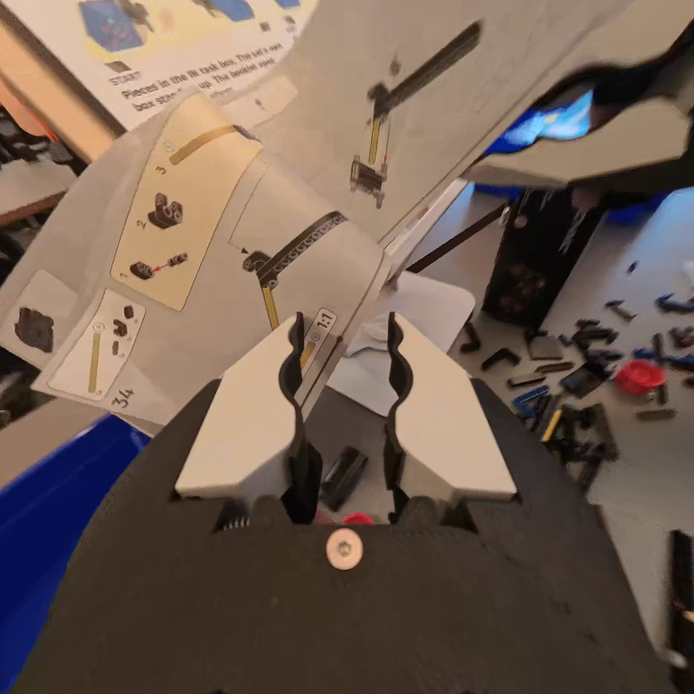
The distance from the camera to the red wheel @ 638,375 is 0.293 m.
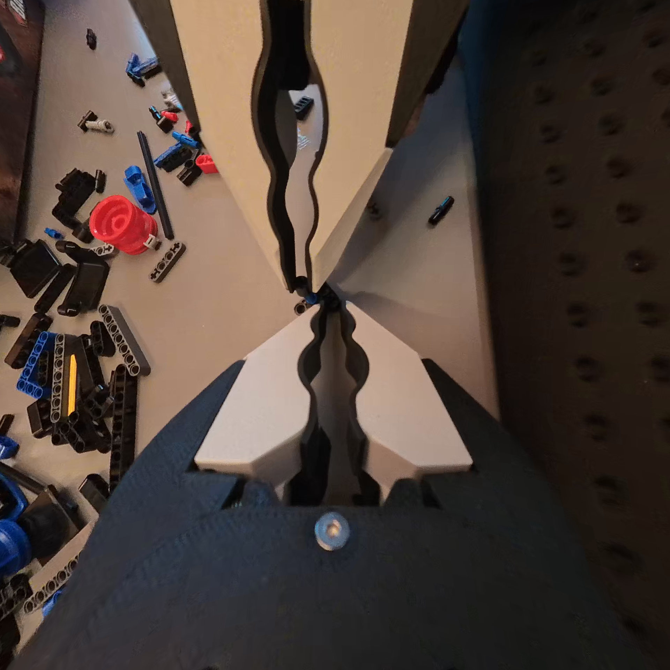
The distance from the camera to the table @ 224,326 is 0.167 m.
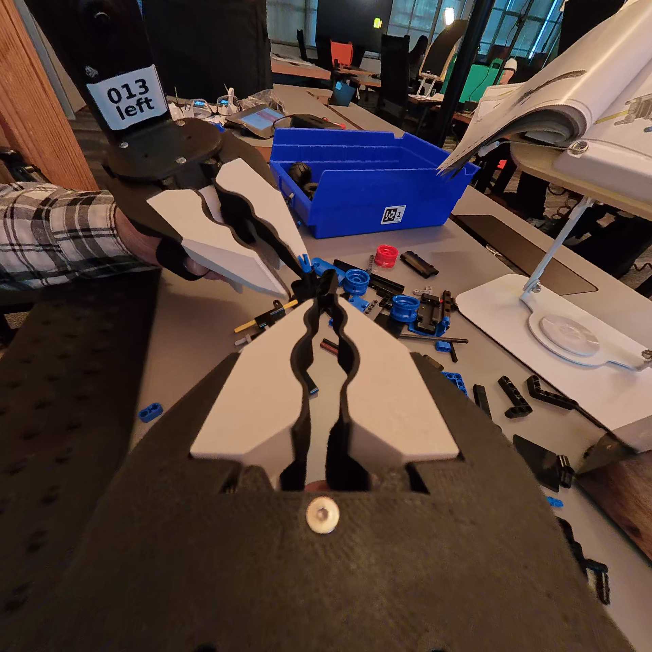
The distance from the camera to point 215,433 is 0.068 m.
